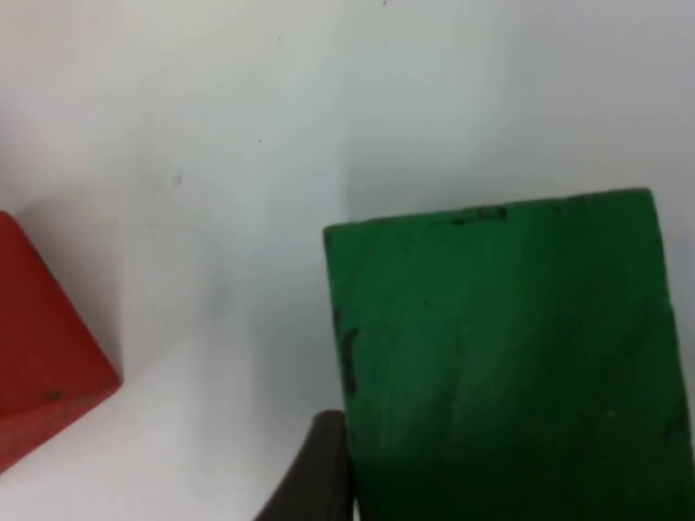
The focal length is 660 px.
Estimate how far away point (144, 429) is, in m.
0.156
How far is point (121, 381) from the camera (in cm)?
15.7
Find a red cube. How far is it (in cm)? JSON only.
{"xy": [38, 359], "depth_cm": 13.0}
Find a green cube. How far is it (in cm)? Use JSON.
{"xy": [500, 359], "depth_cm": 9.8}
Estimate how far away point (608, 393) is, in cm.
9.6
